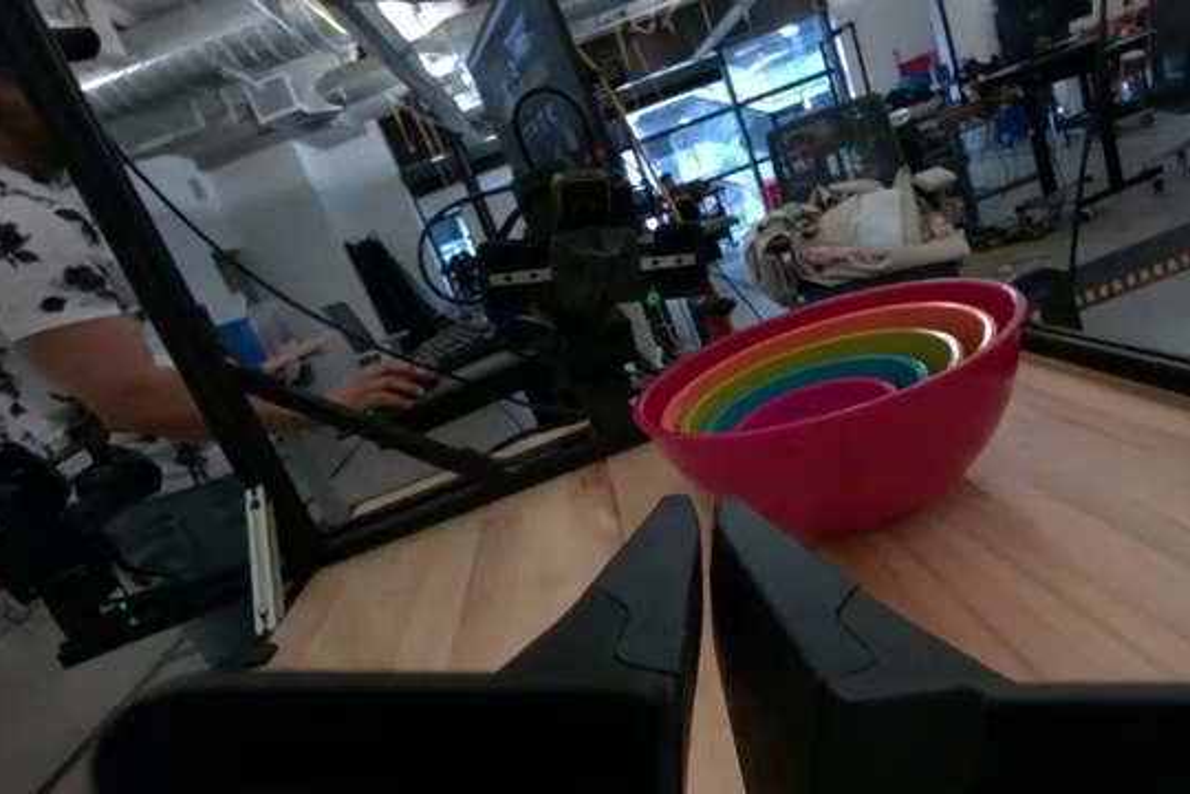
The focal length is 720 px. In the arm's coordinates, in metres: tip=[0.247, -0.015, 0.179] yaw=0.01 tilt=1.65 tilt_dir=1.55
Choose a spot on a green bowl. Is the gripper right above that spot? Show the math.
Green bowl: at (928, 345)
Going straight down, the gripper lands: below the image
Error right in the image ≈ 0.163 m
Error up in the image ≈ 0.378 m
Image right, in the arm's axes = (cos(yaw), sin(yaw)) = (cos(0.01), sin(0.01)) = (1.000, 0.010)
Image up, in the arm's axes = (-sin(yaw), cos(yaw)) = (-0.010, 1.000)
Move = error right × image right + error up × image up = 0.163 × (1.000, 0.010) + 0.378 × (-0.010, 1.000) = (0.159, 0.380) m
Target = tip + move = (0.247, -0.015) + (0.159, 0.380) = (0.406, 0.365) m
Distance to move = √(0.159² + 0.380²) = 0.412 m
Lined up (within 0.02 m)? 0.412 ≥ 0.02, so no
